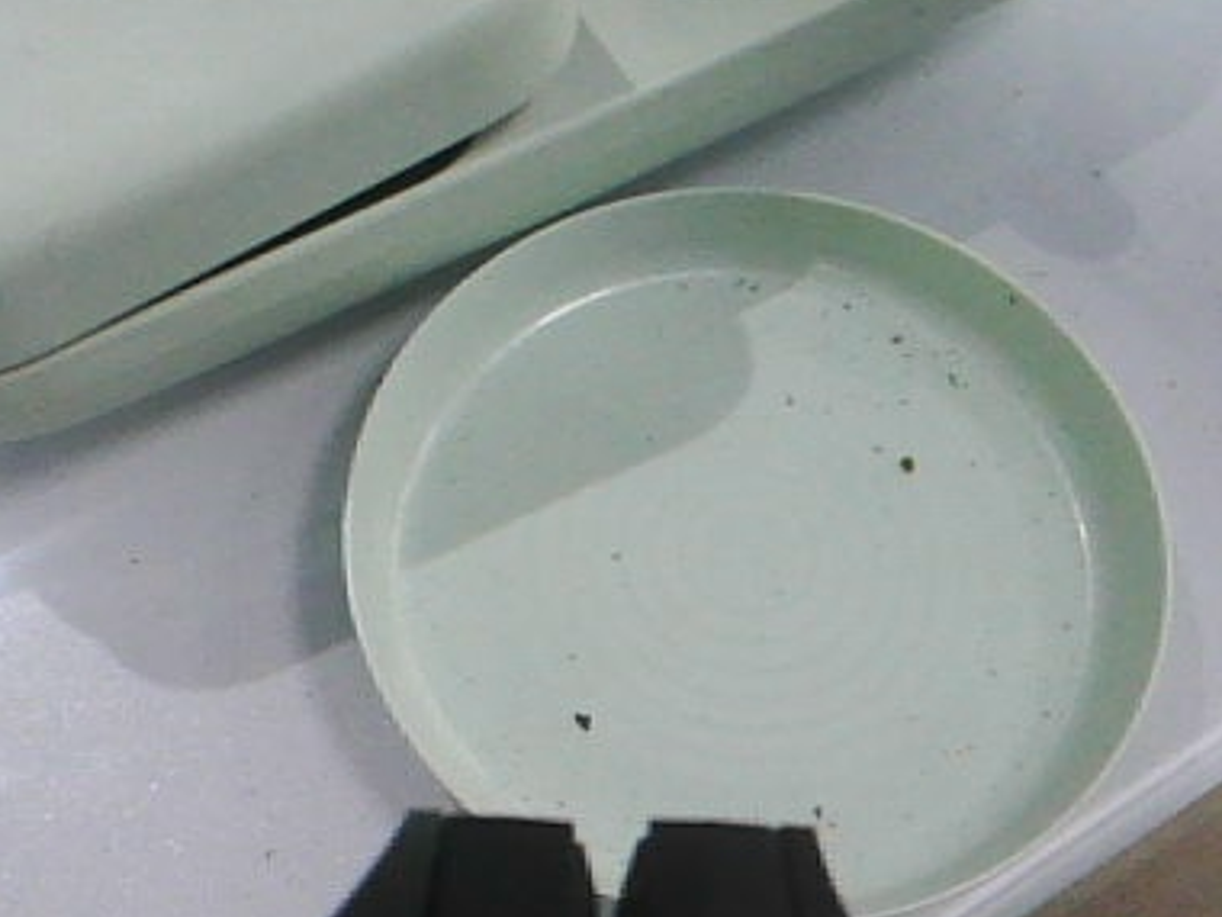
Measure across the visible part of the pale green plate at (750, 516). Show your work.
Real span ≈ 18.6 cm
Edges: (349, 512), (1166, 585)
Span in the image = √((1166 − 349)² + (585 − 512)²) = 820 px
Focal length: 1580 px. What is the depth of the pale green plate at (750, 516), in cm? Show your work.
Depth = focal length × real span ÷ span in the image = 1580 × 18.6 ÷ 820 = 35.8 cm
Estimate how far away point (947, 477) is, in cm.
38.8
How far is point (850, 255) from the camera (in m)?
0.405
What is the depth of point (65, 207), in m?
0.296
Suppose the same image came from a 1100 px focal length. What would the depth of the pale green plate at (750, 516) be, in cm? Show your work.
Depth = focal length × real span ÷ span in the image = 1100 × 18.6 ÷ 820 = 25.0 cm
